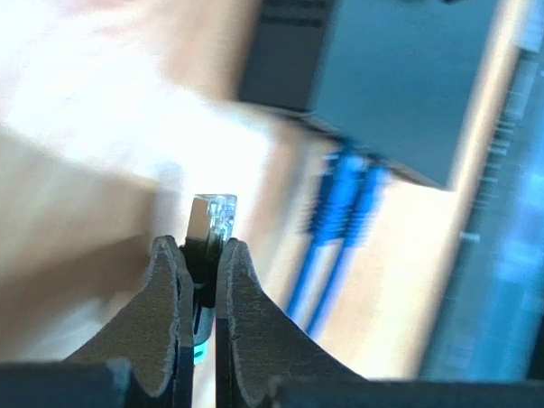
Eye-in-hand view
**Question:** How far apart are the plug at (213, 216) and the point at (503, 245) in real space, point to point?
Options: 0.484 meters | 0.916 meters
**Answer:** 0.484 meters

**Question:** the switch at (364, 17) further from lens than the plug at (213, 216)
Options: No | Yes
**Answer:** Yes

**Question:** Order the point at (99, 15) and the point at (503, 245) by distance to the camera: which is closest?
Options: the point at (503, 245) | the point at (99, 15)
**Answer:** the point at (99, 15)

